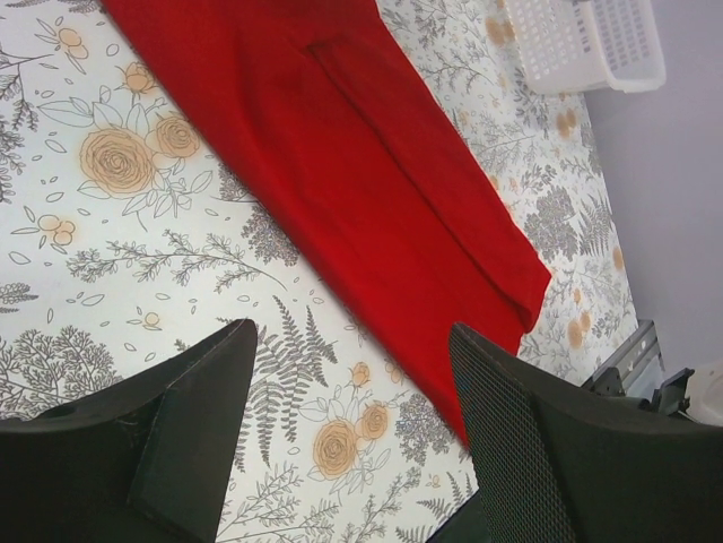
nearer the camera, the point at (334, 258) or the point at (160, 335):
point at (160, 335)
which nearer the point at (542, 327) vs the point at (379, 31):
point at (379, 31)
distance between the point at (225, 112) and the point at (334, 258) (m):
0.12
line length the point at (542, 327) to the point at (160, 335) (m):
0.44
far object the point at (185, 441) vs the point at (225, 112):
point at (225, 112)
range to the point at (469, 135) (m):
0.49
